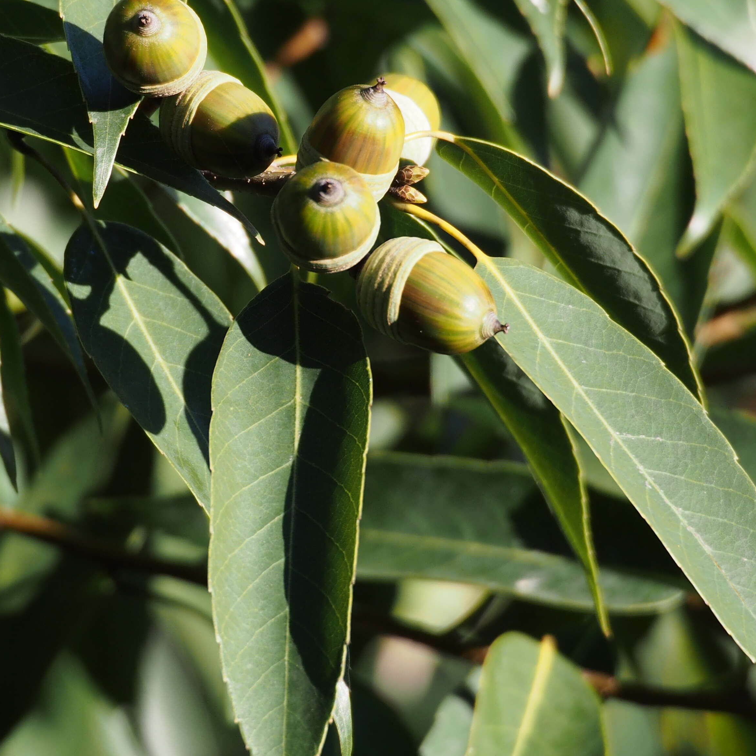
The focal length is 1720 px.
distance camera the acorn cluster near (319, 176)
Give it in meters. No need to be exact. ~0.19 meters
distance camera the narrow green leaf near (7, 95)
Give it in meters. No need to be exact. ~0.20 meters
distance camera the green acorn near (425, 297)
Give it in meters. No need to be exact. ~0.19 meters
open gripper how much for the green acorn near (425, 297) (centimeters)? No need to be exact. ~1 centimeter
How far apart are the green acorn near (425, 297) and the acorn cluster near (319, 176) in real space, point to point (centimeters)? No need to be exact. ~2 centimeters
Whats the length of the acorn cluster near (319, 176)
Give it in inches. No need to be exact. ~2 inches
